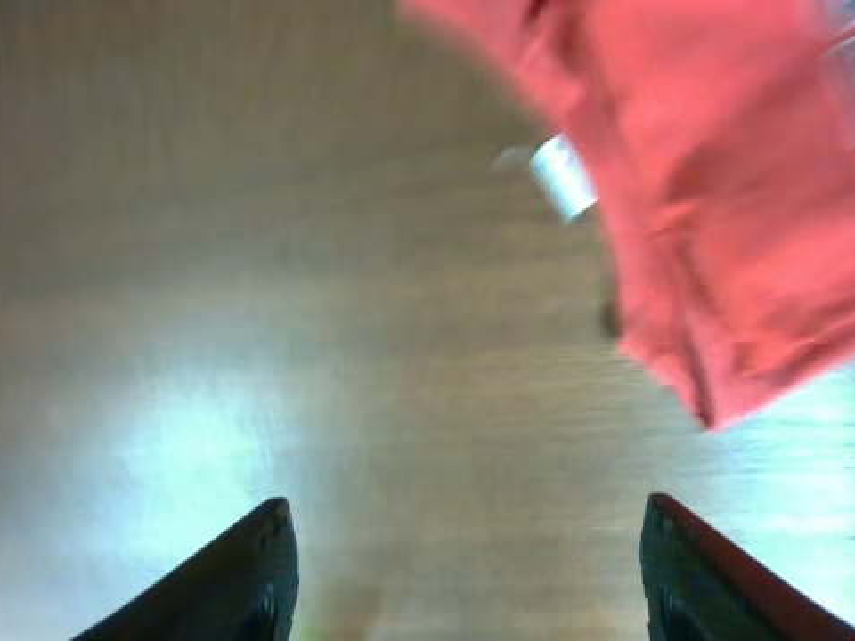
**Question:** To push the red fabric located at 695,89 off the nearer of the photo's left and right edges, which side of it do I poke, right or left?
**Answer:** left

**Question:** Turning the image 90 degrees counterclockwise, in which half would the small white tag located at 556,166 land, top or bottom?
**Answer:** top

